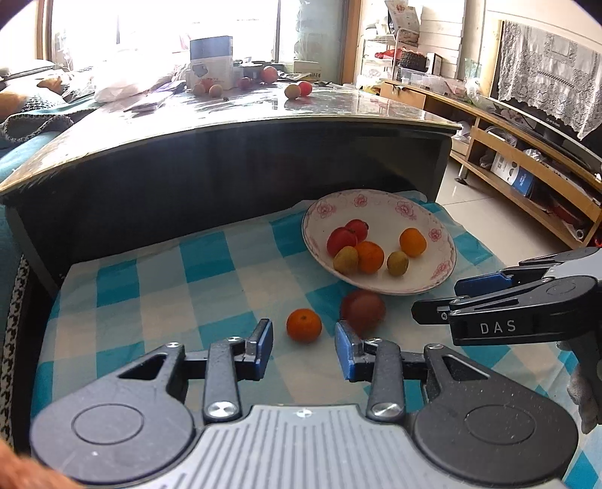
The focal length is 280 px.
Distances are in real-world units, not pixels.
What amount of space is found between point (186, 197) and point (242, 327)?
157mm

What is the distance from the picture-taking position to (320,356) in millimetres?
235

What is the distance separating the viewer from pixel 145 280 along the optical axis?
276 millimetres

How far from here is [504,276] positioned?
18.0cm

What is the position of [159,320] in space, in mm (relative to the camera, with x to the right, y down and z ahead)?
(-141, 59, 245)

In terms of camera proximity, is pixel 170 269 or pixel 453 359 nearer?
pixel 453 359

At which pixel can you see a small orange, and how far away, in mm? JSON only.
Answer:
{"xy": [303, 324], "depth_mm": 234}

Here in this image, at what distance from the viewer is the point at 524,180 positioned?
904mm

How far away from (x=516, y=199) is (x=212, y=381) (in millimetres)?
1264

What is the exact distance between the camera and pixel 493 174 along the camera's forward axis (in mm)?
1063

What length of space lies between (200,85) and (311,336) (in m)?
0.490

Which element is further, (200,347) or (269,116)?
(269,116)

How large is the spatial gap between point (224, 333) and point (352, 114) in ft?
0.917

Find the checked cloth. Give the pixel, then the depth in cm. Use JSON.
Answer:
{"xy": [158, 301], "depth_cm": 26.0}

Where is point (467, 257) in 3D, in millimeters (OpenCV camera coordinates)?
(222, -4, 334)

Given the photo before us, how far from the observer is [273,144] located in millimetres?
286

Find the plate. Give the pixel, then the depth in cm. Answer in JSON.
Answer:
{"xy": [443, 263], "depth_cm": 28.9}

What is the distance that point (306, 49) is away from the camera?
2.170 m

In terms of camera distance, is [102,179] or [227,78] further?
[227,78]

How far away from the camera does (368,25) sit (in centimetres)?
158.1

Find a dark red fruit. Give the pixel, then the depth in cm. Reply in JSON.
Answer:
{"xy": [364, 309], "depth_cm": 23.5}
